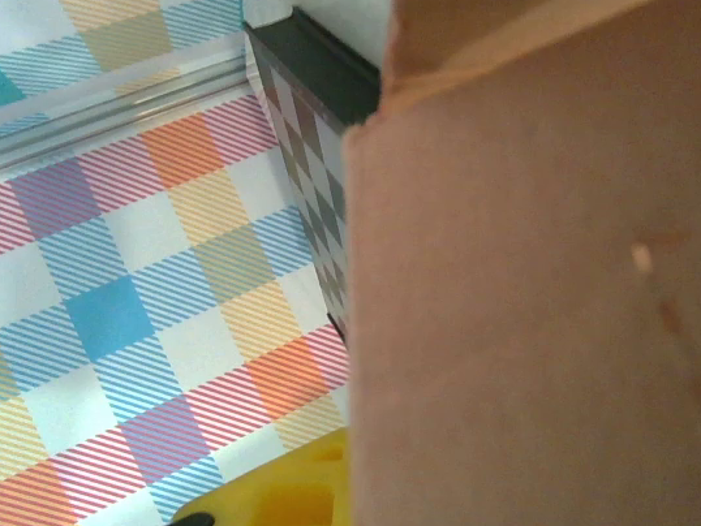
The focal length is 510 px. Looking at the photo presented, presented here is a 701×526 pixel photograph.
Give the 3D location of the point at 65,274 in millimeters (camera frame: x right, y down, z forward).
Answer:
(-371, 14, 674)

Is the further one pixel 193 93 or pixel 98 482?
pixel 193 93

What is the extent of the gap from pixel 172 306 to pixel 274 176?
229mm

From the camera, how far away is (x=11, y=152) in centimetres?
65.8

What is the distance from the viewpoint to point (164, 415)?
2.207 feet

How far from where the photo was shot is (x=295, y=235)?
0.734 m

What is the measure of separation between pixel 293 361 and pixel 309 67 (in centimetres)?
47.5

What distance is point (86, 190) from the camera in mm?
691

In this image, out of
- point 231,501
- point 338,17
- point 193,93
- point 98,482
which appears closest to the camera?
point 231,501

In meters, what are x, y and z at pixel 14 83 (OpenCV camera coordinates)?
(-0.368, -0.197, 0.567)

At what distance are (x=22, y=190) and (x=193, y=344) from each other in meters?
0.299

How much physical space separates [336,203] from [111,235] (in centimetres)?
46.2

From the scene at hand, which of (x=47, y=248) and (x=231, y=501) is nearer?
(x=231, y=501)

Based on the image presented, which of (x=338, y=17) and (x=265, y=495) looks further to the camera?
(x=338, y=17)

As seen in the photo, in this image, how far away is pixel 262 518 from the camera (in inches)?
2.78

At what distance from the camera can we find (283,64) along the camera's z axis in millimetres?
324

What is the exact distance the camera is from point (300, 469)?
0.247 feet

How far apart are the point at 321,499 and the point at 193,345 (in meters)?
0.657

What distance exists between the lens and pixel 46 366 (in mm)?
656

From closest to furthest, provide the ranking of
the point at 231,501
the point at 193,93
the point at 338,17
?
the point at 231,501, the point at 338,17, the point at 193,93

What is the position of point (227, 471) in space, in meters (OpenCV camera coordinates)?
(-0.162, 0.276, 0.677)

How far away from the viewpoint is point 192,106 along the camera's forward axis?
72.7cm

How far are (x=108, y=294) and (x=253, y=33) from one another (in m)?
0.450
